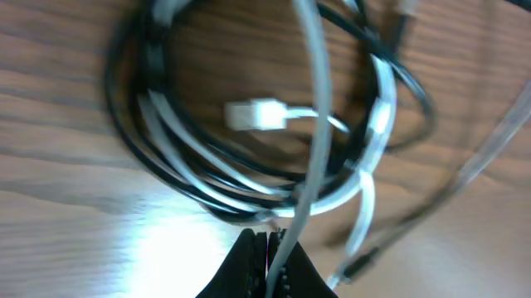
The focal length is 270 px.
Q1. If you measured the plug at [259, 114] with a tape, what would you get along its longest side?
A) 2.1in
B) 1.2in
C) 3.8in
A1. B) 1.2in

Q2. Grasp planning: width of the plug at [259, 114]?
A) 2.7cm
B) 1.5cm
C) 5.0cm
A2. B) 1.5cm

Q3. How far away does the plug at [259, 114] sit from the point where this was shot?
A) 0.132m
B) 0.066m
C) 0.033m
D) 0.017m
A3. A) 0.132m

